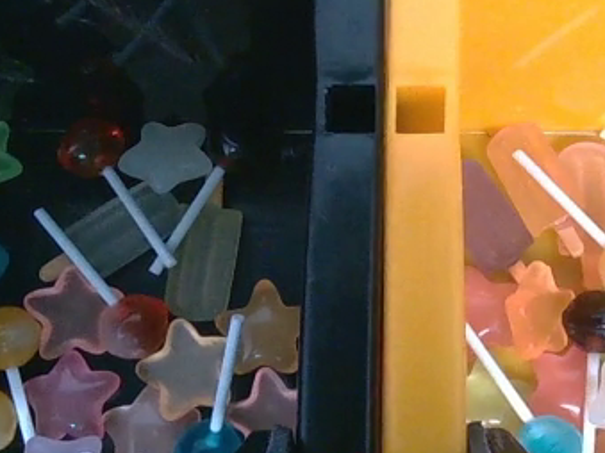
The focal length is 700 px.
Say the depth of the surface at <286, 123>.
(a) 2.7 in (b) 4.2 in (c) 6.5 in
(c)
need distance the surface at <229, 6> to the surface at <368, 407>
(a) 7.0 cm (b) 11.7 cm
(a)
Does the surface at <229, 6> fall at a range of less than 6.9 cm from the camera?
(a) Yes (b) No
(b)
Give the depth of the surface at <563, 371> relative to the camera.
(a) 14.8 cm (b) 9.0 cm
(a)
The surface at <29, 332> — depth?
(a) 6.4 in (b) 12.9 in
(a)
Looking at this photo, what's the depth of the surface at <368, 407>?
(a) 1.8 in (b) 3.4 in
(b)
